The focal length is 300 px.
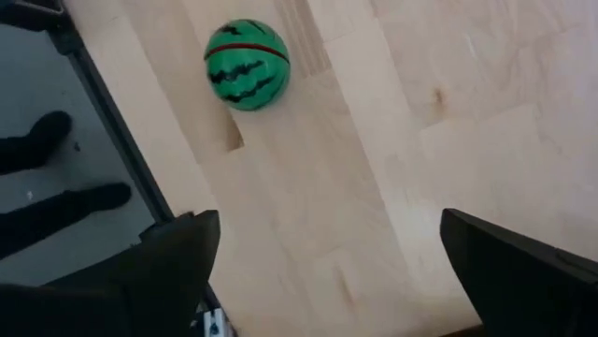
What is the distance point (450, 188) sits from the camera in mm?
269

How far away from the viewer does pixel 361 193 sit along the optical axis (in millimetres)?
272

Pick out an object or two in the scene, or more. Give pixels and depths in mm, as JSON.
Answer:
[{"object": "watermelon", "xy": [247, 65], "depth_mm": 193}]

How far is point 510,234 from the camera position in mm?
81

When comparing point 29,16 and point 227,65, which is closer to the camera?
point 227,65

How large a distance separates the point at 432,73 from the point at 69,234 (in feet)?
4.812

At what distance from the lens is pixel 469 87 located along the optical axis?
250 millimetres

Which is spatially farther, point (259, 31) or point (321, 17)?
point (321, 17)

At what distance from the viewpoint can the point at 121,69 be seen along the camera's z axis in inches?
9.99

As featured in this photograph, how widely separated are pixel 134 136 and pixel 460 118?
11.18 inches

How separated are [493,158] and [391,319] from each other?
181 millimetres

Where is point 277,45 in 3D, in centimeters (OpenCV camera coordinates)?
(-1.5, -8.5, 20.5)

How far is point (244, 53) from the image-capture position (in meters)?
0.192

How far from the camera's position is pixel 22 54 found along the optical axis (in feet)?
3.437

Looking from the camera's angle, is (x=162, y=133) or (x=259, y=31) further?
(x=162, y=133)

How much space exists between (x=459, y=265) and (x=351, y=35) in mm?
204

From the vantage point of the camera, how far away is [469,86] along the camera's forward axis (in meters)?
0.249

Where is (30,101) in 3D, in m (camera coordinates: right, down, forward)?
(-0.979, -0.248, 1.085)
